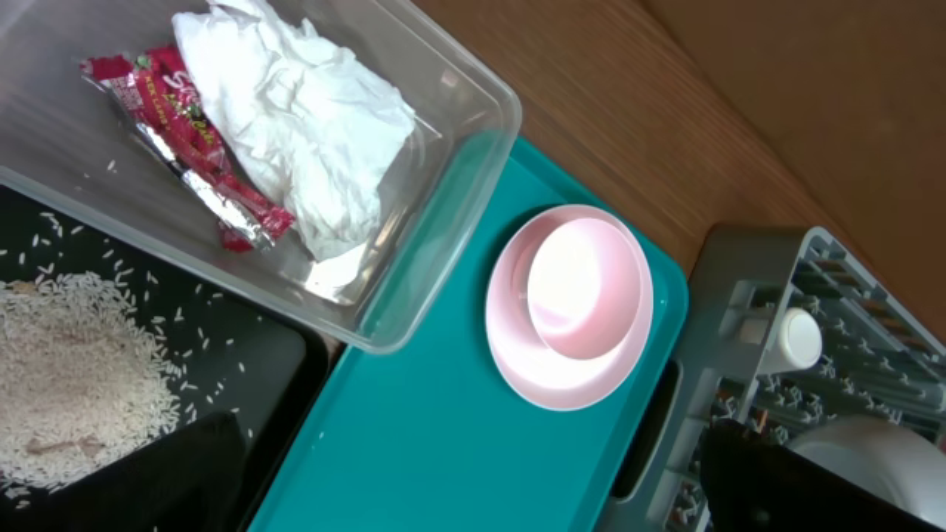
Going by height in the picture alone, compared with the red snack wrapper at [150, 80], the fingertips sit lower.
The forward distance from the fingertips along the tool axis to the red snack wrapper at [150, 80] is 22.1 centimeters.
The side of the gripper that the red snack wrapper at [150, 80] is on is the left.
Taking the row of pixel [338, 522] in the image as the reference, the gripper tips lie above it.
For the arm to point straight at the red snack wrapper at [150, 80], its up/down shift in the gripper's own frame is 4.9 centimeters up.
